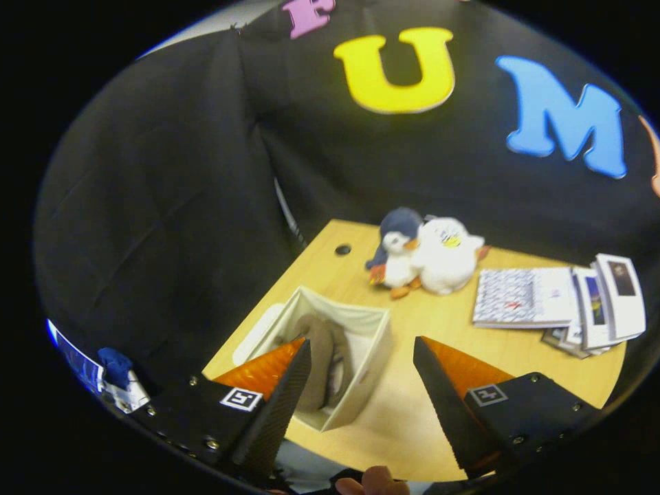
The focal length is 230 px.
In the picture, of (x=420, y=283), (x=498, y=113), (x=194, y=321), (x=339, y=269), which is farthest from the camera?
(x=194, y=321)

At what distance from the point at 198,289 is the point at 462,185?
107.9 centimetres

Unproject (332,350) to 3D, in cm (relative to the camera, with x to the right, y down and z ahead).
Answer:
(-0.1, 24.1, 42.0)

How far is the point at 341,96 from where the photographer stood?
1.753 ft

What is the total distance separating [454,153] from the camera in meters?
0.463

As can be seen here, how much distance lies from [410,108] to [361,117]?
16.0 cm

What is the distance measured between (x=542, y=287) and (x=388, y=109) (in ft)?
2.105

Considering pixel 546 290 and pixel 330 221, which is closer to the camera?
pixel 546 290

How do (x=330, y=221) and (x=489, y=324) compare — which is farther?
(x=330, y=221)

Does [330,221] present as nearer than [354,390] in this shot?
No

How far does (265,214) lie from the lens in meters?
1.054

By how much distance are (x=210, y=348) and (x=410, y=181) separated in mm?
1212

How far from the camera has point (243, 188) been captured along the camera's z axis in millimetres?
922

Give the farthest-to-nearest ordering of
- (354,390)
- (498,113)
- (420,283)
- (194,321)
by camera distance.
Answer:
(194,321), (420,283), (498,113), (354,390)

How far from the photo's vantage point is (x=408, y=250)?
1.545 feet

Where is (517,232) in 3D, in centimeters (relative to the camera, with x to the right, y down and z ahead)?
(51.9, -5.8, 47.3)

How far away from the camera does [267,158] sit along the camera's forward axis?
3.111ft

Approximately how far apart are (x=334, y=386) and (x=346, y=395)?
0.599 feet

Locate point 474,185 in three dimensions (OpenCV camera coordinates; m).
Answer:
(0.372, -0.193, 0.484)

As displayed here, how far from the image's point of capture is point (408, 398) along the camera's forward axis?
13.06 inches

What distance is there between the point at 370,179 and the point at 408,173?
0.462ft

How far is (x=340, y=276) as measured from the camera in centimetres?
67.4

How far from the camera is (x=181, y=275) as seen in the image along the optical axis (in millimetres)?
792
